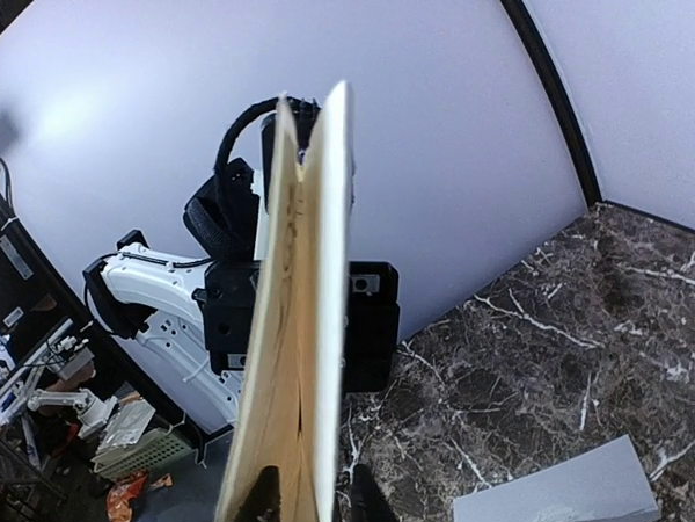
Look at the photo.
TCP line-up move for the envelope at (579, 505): 27.4 cm to the right / 25.3 cm down
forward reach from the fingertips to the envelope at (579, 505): 10.9 cm
